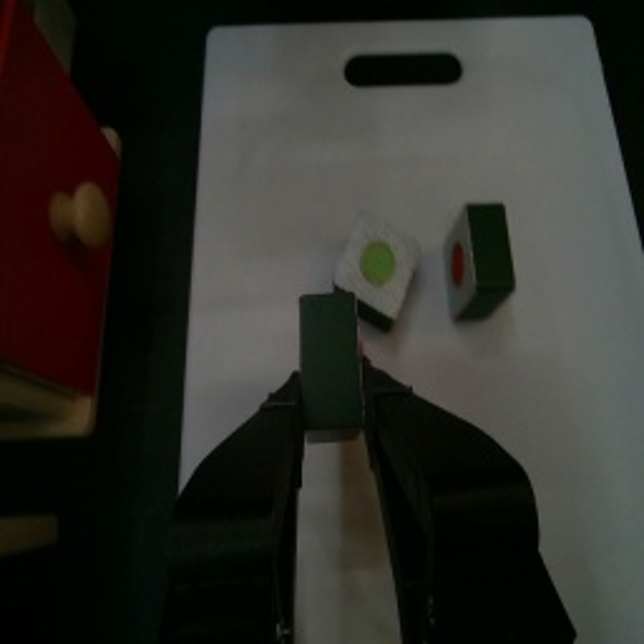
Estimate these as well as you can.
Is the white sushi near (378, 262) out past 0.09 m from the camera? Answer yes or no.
yes
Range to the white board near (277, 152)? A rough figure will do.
approximately 0.24 m
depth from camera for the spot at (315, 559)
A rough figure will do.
approximately 0.19 m
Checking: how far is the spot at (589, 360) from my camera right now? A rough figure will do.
approximately 0.21 m
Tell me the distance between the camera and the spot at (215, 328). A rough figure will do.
approximately 0.22 m
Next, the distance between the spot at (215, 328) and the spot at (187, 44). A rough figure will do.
approximately 0.15 m
